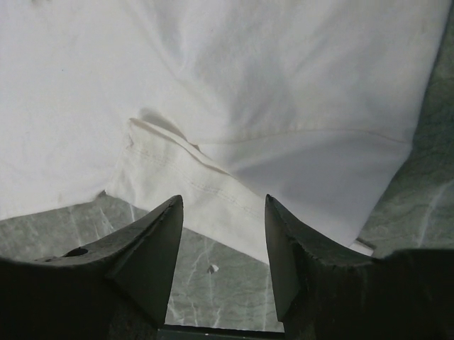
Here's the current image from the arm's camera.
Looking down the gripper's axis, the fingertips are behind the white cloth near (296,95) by 5.0 centimeters.
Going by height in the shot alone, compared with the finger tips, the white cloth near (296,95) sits higher.
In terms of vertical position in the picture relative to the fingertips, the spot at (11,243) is further down.
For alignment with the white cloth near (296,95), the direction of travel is right.
